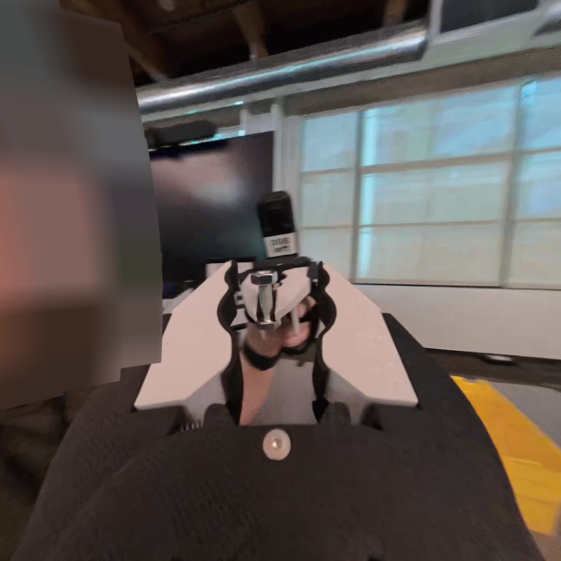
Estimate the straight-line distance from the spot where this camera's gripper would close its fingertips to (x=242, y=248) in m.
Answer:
1.491

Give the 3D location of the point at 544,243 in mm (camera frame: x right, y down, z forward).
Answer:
(2684, -372, 2391)

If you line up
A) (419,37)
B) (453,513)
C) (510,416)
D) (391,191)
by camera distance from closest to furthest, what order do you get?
(453,513)
(510,416)
(419,37)
(391,191)

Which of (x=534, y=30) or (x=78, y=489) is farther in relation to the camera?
(x=534, y=30)

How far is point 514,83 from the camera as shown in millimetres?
2335

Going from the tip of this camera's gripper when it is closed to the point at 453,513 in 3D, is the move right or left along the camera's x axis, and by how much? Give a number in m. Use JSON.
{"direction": "right", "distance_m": 0.031}

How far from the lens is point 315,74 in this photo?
210.7 cm

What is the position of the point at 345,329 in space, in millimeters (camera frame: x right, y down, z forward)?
(23, 17, 83)

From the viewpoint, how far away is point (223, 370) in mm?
69

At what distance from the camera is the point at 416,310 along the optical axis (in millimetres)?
2697

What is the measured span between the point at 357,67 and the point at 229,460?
278.2 centimetres

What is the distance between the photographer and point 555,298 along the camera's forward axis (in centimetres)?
234.9

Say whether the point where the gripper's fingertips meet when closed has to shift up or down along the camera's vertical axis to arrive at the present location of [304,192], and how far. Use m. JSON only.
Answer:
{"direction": "up", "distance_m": 1.102}

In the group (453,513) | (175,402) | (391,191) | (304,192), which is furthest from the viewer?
(304,192)

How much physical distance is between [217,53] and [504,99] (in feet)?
10.106

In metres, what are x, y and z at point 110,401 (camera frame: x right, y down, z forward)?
(-0.045, 0.032, 0.062)

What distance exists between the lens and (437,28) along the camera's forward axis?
169.3cm

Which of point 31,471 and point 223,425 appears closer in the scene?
point 223,425

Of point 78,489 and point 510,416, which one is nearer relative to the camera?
point 78,489

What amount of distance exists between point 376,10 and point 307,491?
343.5cm

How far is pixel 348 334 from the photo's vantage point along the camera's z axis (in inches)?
3.20

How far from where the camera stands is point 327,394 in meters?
0.073

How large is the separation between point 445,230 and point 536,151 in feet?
3.467

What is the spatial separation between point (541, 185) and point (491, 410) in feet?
10.483

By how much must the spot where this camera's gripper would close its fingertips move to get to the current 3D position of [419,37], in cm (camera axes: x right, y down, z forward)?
(106.9, -185.6, 166.0)

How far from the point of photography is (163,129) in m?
1.559

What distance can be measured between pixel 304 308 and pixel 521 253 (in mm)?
3318
